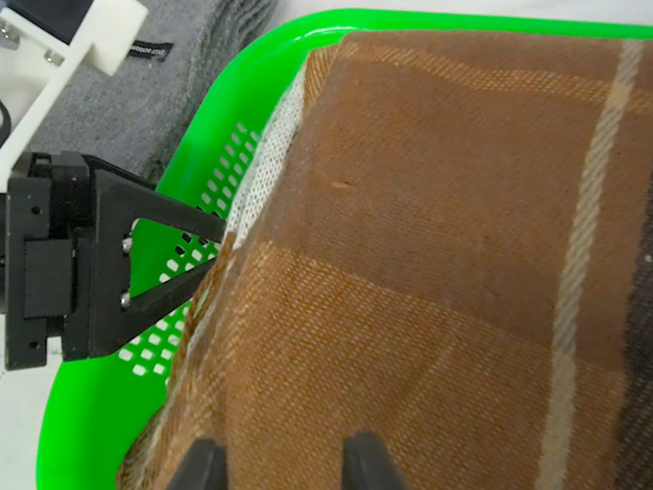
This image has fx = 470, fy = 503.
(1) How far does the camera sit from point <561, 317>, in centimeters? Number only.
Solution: 14.7
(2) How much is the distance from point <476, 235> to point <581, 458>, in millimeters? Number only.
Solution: 61
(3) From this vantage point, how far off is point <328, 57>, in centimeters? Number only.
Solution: 19.4
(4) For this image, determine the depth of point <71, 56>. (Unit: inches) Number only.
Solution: 7.0
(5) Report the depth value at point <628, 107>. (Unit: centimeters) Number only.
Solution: 16.1
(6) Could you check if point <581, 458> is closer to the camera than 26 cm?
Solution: yes
